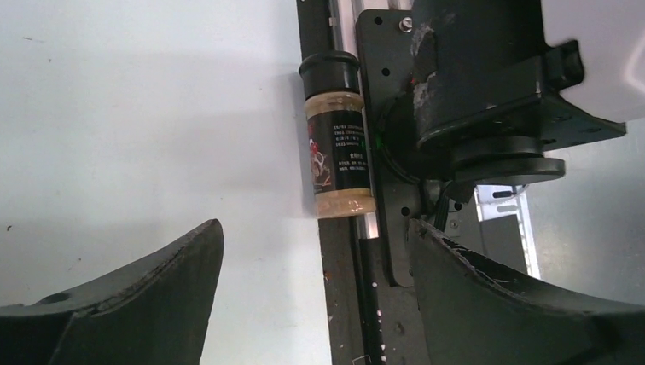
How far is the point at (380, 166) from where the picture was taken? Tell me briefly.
Roughly 9.9 inches.

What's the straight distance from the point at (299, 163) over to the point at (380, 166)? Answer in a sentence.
It's about 2.2 inches.

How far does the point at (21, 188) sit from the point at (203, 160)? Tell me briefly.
approx 4.1 inches

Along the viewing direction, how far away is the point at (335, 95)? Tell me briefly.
About 9.1 inches from the camera.

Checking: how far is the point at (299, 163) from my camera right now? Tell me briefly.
Roughly 9.9 inches from the viewpoint.

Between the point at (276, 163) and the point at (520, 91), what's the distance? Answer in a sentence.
It's about 6.4 inches.

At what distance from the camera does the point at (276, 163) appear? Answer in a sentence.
It's 9.8 inches away.

